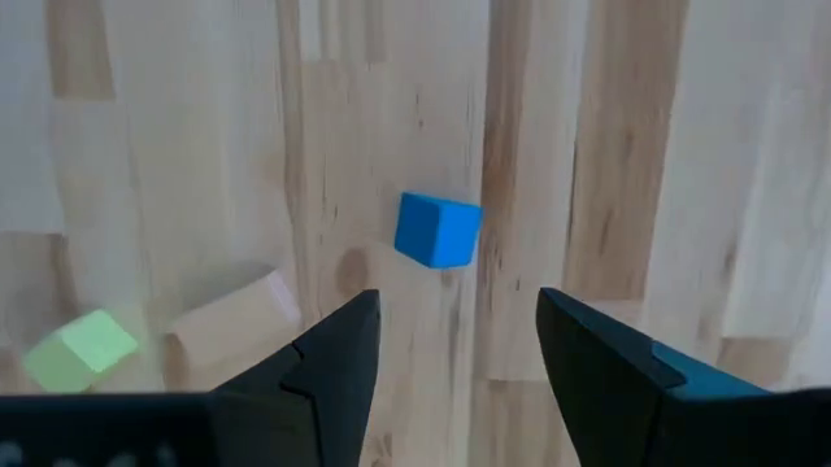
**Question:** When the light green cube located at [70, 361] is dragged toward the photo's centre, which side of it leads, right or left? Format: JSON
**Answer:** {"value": "right"}

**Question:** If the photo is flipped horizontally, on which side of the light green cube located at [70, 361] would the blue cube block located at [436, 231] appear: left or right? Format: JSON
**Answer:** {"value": "left"}

